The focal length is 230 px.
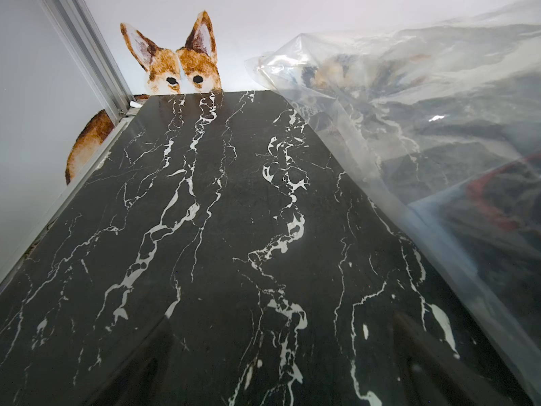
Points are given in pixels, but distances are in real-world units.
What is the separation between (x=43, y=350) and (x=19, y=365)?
0.014m

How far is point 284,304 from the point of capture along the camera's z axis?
0.172 m

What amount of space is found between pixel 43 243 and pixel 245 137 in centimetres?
23.2

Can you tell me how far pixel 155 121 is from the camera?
35.5cm

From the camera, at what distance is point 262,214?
0.740 ft

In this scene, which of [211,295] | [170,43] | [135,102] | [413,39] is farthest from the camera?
[135,102]

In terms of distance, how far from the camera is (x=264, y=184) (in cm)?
25.1

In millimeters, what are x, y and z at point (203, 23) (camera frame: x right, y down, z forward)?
(-100, -256, 346)

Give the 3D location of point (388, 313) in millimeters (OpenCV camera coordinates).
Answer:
(85, 74, 160)

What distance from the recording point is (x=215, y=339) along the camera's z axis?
16.2 cm

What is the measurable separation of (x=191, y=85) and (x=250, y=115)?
0.509 feet

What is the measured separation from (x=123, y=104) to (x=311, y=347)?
47.9 centimetres

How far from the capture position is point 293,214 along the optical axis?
0.222 m

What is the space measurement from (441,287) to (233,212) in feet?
0.611

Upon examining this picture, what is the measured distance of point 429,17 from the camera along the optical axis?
314 millimetres

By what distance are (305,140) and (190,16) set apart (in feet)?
0.826

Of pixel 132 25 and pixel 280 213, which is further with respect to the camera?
pixel 132 25

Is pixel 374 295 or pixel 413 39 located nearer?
pixel 374 295

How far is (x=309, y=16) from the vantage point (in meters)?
0.327

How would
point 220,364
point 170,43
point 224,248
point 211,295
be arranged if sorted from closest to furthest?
point 220,364
point 211,295
point 224,248
point 170,43

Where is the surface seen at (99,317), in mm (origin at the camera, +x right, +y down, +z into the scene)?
(-129, 81, 181)

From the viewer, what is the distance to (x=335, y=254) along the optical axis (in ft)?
0.628
